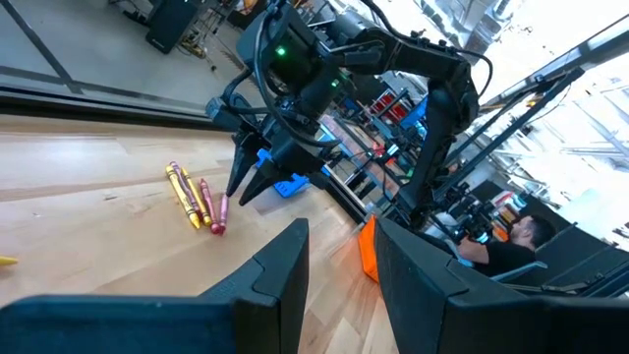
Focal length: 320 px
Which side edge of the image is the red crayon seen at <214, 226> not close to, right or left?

Right

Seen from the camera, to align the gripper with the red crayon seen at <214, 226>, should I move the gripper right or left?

Left

